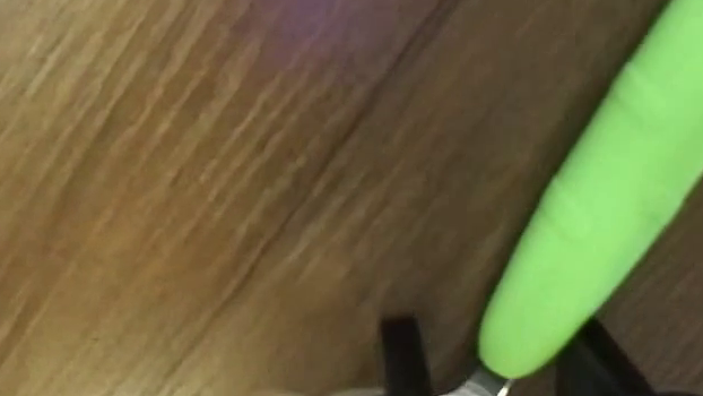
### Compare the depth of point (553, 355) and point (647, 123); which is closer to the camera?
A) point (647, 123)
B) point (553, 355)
A) point (647, 123)

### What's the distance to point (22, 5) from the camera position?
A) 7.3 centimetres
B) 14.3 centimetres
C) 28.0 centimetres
B) 14.3 centimetres

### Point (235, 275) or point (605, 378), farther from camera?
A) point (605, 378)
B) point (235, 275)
B) point (235, 275)

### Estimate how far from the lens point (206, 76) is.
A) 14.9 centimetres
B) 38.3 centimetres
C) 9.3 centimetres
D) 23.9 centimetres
A) 14.9 centimetres

